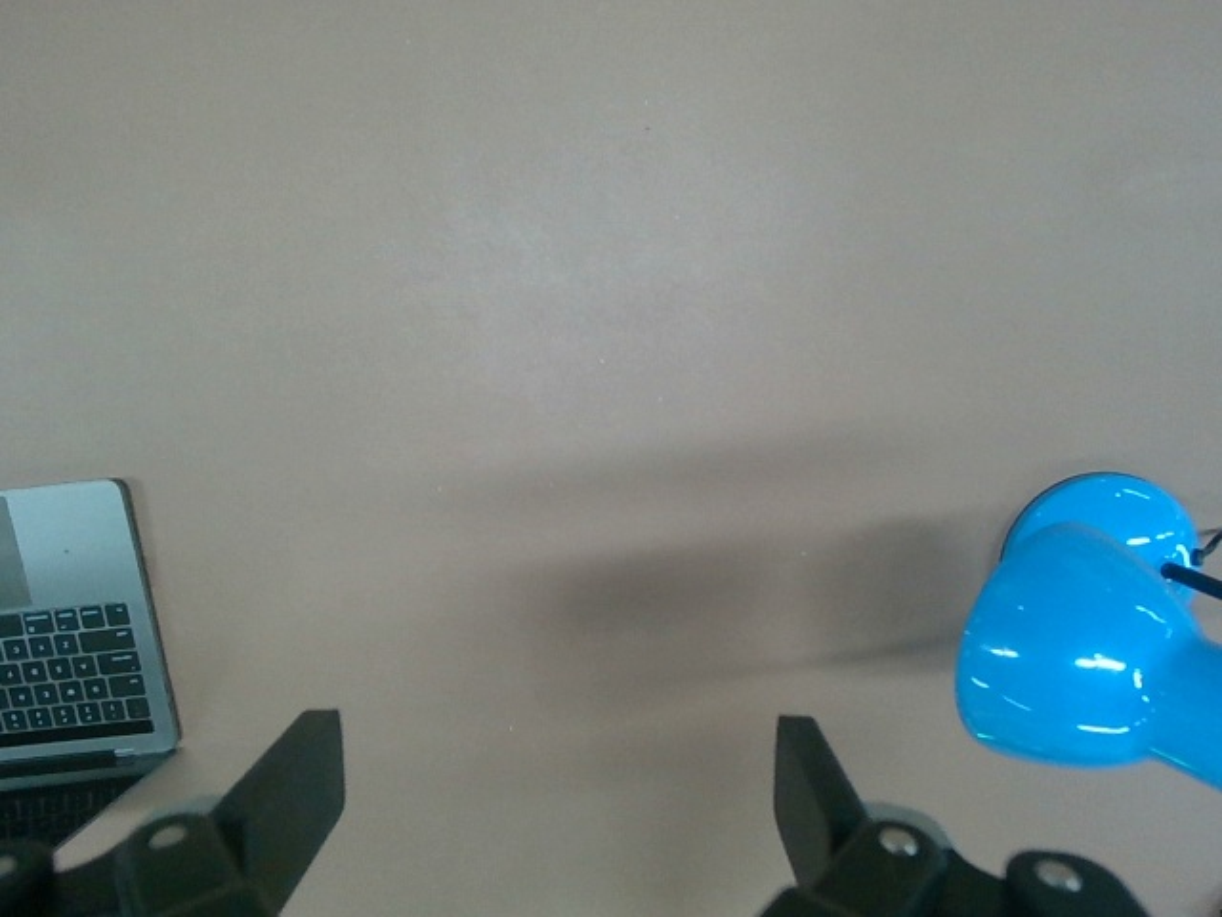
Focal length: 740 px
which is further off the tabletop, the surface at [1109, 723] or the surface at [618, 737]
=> The surface at [1109, 723].
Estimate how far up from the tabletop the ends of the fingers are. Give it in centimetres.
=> 36.9 centimetres.
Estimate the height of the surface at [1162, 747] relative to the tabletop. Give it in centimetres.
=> 25.6 centimetres.
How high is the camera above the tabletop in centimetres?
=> 52.1 centimetres.
